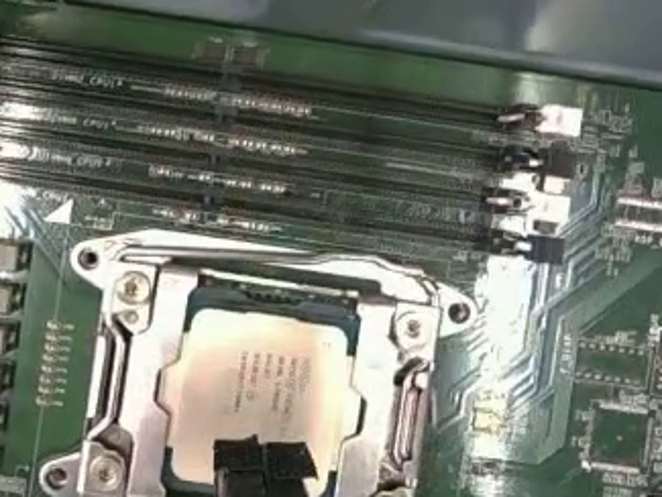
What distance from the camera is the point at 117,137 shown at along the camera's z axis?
0.648 feet

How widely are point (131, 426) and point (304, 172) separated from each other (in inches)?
3.02

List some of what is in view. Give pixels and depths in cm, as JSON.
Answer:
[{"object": "cpu", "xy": [259, 394], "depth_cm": 20.2}, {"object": "motherboard", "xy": [622, 363], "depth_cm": 22.3}]

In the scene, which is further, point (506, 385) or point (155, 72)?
point (506, 385)

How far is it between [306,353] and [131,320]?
4.4cm

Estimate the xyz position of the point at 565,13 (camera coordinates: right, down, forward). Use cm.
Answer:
(4.5, -4.6, 15.9)

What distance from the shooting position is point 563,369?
0.221m

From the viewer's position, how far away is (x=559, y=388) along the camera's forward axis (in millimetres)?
221

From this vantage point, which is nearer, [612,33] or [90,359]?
[612,33]

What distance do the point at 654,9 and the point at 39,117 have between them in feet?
0.456

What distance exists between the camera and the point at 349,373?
20.6 centimetres

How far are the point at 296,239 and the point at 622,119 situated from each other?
9.0 centimetres

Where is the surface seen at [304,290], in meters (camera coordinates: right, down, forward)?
(-0.007, 0.010, 0.204)

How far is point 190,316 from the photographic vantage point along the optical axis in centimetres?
20.0

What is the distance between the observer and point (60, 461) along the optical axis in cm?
20.2

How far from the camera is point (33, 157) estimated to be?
0.195 meters

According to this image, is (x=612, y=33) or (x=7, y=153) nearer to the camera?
(x=612, y=33)

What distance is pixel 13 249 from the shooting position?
191mm
